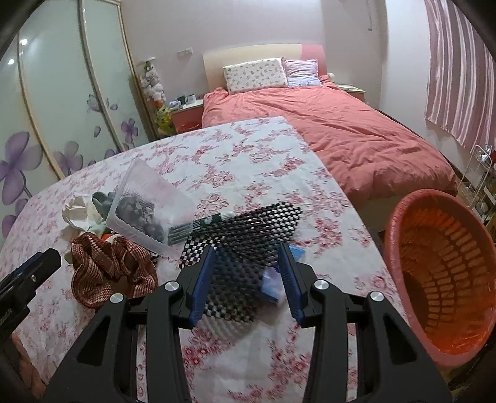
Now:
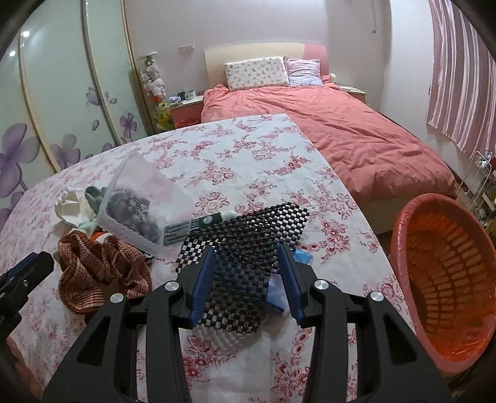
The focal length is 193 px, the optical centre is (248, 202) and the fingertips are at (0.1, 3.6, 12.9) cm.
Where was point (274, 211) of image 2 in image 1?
[269, 210]
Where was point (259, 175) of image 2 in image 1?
[256, 177]
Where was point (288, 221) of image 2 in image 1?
[282, 219]
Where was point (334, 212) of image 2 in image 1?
[328, 210]
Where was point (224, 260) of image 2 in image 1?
[224, 256]
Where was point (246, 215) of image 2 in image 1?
[243, 215]
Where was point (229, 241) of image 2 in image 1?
[227, 239]
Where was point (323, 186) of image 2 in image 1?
[317, 186]
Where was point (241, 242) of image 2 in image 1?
[239, 239]
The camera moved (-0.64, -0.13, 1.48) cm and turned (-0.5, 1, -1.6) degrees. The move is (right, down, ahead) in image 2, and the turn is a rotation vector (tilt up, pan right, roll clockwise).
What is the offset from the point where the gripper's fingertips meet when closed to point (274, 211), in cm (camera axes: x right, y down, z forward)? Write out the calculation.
Same point in image 1: (269, 210)
Lens distortion: small
With the camera's turn undone = (269, 210) rotated by (0.5, -1, 1.6) degrees = (265, 209)
Shift in x = 265 - 274 = -9 px, too small to triangulate
Estimated depth ≈ 17.4 cm
Right of the camera = (x - centre x) · depth / focal length = (274 - 248) · 17.4 / 193 = 2.3 cm
Down from the camera = (y - centre y) · depth / focal length = (211 - 202) · 17.4 / 193 = 0.8 cm
From the fingertips = (right, down, depth) - fingertips = (2.3, 0.8, 17.4) - (0.1, 3.6, 12.9) = (2.2, -2.8, 4.5) cm
Between the fingers? no
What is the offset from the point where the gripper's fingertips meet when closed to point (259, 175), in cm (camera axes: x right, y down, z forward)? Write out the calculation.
Same point in image 1: (256, 177)
Lens distortion: small
With the camera's turn undone = (256, 177) rotated by (0.5, -1, 1.6) degrees = (253, 175)
Shift in x = 253 - 259 = -6 px, too small to triangulate
Estimated depth ≈ 25.0 cm
Right of the camera = (x - centre x) · depth / focal length = (259 - 248) · 25.0 / 193 = 1.4 cm
Down from the camera = (y - centre y) · depth / focal length = (175 - 202) · 25.0 / 193 = -3.5 cm
From the fingertips = (right, down, depth) - fingertips = (1.4, -3.5, 25.0) - (0.1, 3.6, 12.9) = (1.3, -7.1, 12.1) cm
Between the fingers? no
